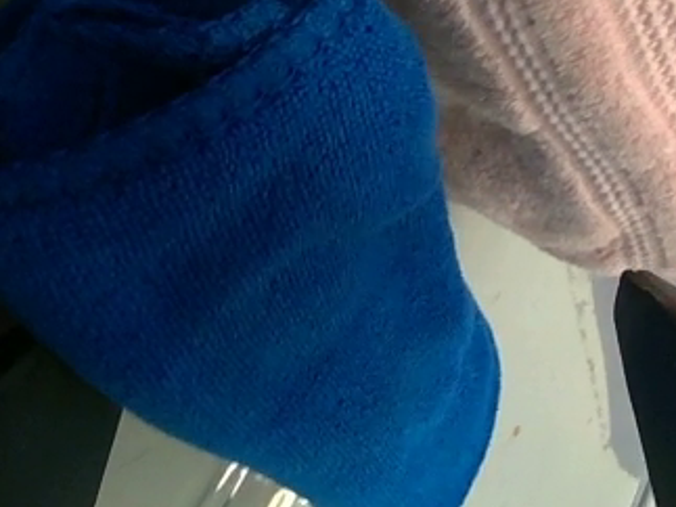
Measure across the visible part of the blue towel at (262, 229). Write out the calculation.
Physical span ≈ 5.7 cm
Edges: (90, 381), (428, 85)
Apparent span = √((428 - 90)² + (381 - 85)²) = 449 px
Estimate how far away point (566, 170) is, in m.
0.186
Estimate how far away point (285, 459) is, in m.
0.124
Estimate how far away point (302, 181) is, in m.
0.097
